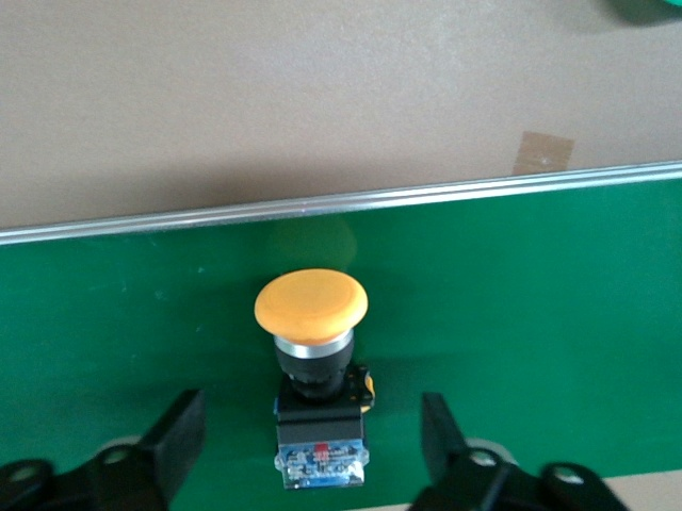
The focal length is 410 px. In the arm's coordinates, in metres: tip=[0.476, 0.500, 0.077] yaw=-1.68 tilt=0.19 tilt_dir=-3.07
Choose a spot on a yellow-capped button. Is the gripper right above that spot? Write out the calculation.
Yellow-capped button: at (306, 308)
Going straight down, the gripper lands at: (316, 407)
Error right in the picture ≈ -0.002 m
Error up in the picture ≈ 0.045 m
Picture right, in the arm's axes = (cos(yaw), sin(yaw)) = (cos(-1.68), sin(-1.68)) = (-0.109, -0.994)
Picture up, in the arm's axes = (-sin(yaw), cos(yaw)) = (0.994, -0.109)
Move = error right × picture right + error up × picture up = -0.002 × (-0.109, -0.994) + 0.045 × (0.994, -0.109) = (0.045, -0.003) m
Target = tip + move = (0.476, 0.500) + (0.045, -0.003) = (0.521, 0.497) m
Length of the move = √(0.045² + (-0.003)²) = 0.045 m
Lined up (within 0.02 m)? 0.045 ≥ 0.02, so no
